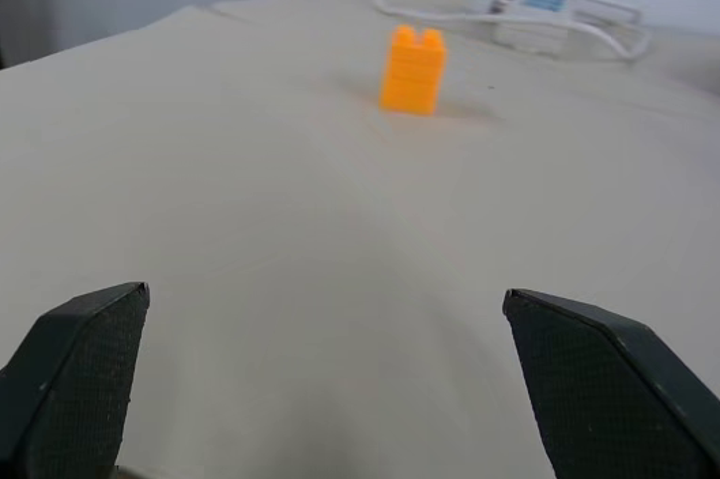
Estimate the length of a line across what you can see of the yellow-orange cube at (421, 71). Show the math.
True size: about 3.3 cm
Endpoints: (386, 65), (443, 76)
Apparent size = sqrt((443 - 386)^2 + (76 - 65)^2) = 58 px
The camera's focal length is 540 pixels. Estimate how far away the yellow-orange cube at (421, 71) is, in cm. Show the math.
Depth = focal length * true size / apparent size = 540 * 3.3 / 58 = 30.7 cm
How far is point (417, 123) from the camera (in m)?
0.308
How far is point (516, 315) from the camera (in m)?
0.100
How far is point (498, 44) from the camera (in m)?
0.462
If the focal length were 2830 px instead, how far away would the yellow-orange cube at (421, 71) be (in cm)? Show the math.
Depth = focal length * true size / apparent size = 2830 * 3.3 / 58 = 161.0 cm
